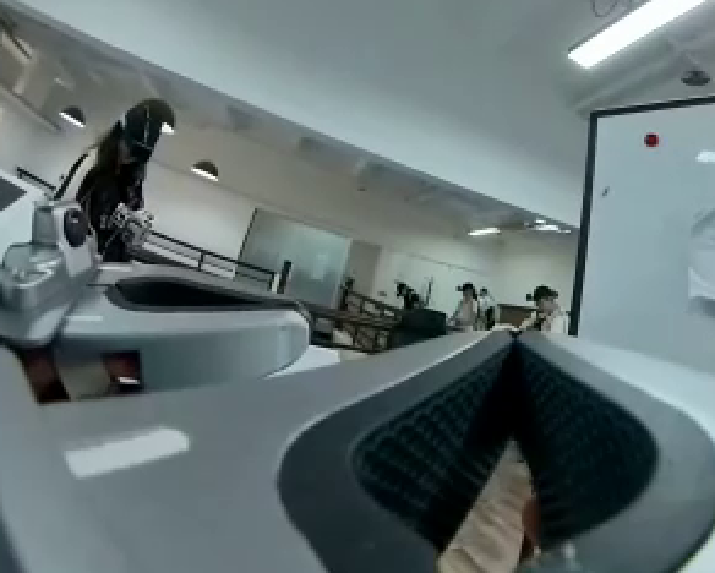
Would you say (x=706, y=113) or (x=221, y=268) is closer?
(x=706, y=113)

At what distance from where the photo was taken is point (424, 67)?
3233mm

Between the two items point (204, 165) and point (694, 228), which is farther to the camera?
point (204, 165)

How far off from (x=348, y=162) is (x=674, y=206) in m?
6.39

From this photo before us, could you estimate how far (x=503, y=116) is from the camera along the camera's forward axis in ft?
11.41

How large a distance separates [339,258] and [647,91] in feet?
20.67

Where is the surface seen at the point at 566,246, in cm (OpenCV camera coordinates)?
(285.9, -43.2, 465.5)

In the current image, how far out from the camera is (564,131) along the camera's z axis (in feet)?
11.71

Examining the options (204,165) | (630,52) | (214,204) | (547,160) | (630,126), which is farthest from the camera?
(214,204)

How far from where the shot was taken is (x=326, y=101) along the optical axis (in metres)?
2.92

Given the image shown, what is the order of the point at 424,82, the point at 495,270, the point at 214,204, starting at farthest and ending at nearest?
the point at 214,204 → the point at 495,270 → the point at 424,82

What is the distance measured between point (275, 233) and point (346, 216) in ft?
4.84

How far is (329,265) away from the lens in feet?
25.76

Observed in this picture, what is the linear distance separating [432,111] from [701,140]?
10.409 feet

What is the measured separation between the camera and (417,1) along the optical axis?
2635mm

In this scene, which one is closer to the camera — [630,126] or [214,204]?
[630,126]

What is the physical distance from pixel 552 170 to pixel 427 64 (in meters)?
1.95

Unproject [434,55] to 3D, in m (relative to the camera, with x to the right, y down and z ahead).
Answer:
(0.623, -2.242, 3.148)

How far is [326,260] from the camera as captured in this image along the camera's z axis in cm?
784.0

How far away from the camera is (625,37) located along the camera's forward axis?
131.9 cm

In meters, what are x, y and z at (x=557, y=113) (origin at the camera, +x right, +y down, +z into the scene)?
(2.188, -1.903, 3.450)

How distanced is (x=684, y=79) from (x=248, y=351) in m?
2.75

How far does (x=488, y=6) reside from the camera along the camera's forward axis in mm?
2373
